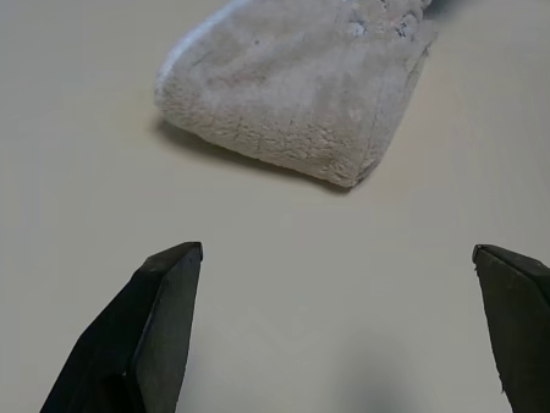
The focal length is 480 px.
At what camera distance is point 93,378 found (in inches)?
2.89

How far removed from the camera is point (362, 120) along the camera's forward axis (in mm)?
253

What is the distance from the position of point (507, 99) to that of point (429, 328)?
0.178 metres

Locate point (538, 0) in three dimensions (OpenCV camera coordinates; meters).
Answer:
(0.217, -0.170, 0.390)

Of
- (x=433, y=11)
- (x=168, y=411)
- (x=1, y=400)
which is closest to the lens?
(x=168, y=411)

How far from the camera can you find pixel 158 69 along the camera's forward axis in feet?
1.096

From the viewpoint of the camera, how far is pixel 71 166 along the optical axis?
273 millimetres

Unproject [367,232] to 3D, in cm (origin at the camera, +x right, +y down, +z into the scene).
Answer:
(4.6, 1.3, 23.7)

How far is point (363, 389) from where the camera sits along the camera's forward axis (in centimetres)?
18.8

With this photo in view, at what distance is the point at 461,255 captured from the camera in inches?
8.92

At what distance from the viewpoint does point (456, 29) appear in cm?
36.2

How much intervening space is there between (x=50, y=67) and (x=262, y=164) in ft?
0.590

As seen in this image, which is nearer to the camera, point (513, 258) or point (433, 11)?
point (513, 258)

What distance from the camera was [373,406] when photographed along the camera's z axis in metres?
0.183

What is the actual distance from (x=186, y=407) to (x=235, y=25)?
20.2cm

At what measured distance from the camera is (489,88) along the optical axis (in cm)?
31.2

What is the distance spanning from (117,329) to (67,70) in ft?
0.987

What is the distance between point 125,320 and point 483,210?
20.9 cm

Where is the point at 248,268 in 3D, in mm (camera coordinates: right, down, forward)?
(-12, 28, 222)

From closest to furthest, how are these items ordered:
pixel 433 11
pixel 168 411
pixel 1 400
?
1. pixel 168 411
2. pixel 1 400
3. pixel 433 11

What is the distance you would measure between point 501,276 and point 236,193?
0.543 ft

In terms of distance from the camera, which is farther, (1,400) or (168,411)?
(1,400)

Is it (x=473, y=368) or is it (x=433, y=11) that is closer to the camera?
(x=473, y=368)
